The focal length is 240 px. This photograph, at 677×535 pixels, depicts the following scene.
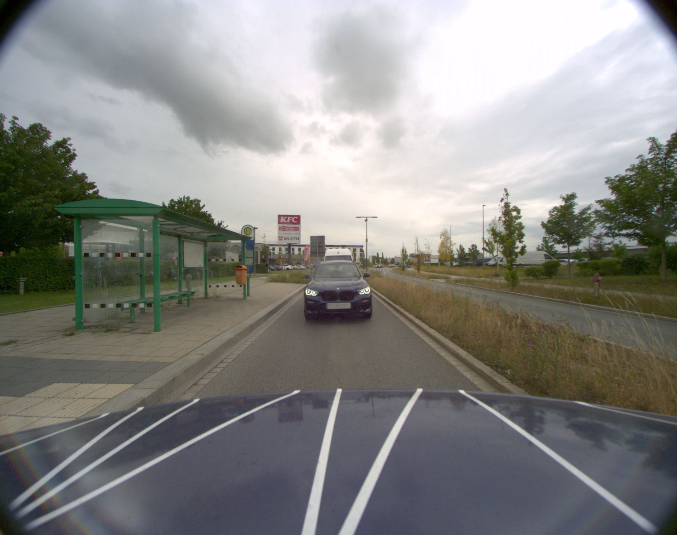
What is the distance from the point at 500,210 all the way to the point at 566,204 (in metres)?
7.88

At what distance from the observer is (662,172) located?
1253 centimetres

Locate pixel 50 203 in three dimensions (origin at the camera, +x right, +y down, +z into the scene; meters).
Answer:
(-9.86, -2.25, 8.09)

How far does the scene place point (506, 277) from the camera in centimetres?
1452

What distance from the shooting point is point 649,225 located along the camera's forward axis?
1325 centimetres

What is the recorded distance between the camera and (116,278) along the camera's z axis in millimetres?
12301

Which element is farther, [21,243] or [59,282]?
[59,282]

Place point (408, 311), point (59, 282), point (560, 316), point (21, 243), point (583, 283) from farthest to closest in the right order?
1. point (583, 283)
2. point (59, 282)
3. point (21, 243)
4. point (560, 316)
5. point (408, 311)

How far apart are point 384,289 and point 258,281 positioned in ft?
34.2

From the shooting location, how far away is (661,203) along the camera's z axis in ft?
41.8

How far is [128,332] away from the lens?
5044mm

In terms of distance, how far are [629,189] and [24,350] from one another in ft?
83.1

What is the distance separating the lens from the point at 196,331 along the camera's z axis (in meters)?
5.34

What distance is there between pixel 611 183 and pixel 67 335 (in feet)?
82.0

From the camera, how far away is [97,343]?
14.2 feet

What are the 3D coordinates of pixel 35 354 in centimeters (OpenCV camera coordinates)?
(-483, 134, 378)

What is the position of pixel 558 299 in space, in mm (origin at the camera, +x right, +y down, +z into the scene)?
(9523, 1260, 10354)

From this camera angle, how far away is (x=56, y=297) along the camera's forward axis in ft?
28.5

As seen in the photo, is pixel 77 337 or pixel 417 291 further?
pixel 417 291

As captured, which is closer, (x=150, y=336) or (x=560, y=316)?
(x=150, y=336)

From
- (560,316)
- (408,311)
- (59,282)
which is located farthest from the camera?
(59,282)

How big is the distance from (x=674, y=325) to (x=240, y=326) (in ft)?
37.7

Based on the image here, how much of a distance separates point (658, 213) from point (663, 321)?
10.5 m
